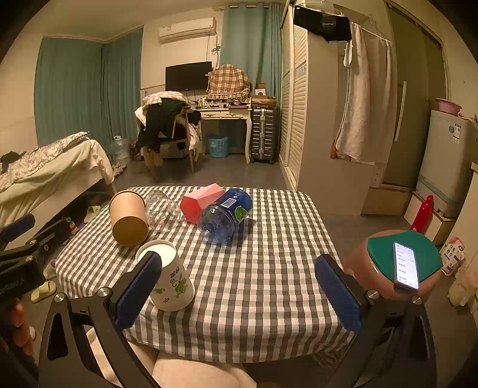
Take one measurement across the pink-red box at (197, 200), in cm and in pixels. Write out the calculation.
Actual size ≈ 10.0 cm
Endpoints: (184, 216), (213, 183)
Size in pixels = √((213 − 184)² + (216 − 183)²) = 44 px
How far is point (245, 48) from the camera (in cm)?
196.7
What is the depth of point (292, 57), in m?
1.39
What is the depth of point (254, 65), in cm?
208.5
